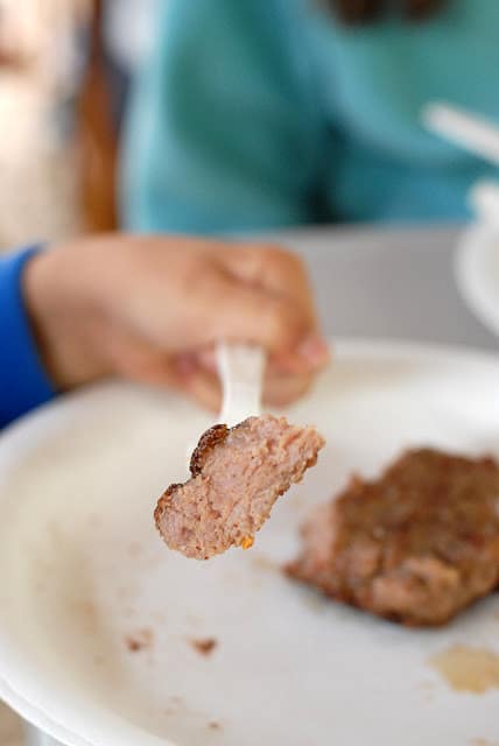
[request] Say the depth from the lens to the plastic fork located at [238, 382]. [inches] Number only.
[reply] 17.5
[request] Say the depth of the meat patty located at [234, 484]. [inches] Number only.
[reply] 14.8
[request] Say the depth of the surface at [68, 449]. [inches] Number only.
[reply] 19.5
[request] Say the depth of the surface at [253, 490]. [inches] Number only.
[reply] 14.8
